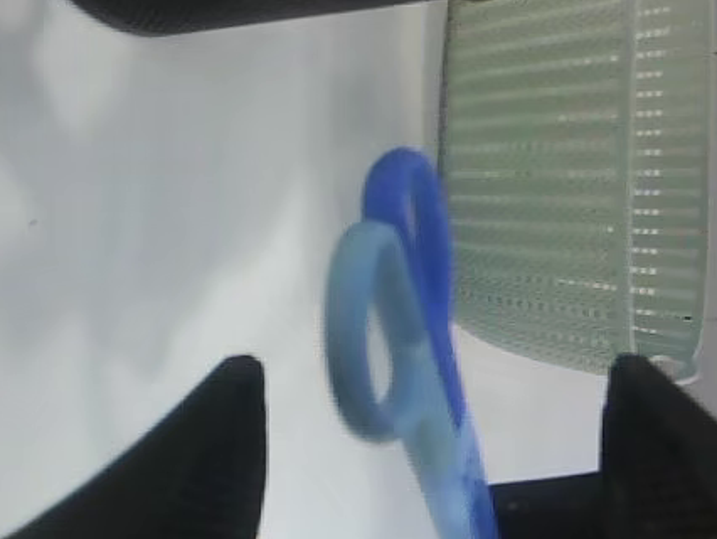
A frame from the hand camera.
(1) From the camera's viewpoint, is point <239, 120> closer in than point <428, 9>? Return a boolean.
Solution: True
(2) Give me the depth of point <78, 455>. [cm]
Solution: 22.5 centimeters.
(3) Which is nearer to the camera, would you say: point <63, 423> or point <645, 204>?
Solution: Point <63, 423>.
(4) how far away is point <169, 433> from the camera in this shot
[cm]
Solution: 9.8 centimeters.
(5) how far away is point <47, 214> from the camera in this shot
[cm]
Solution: 21.1 centimeters.
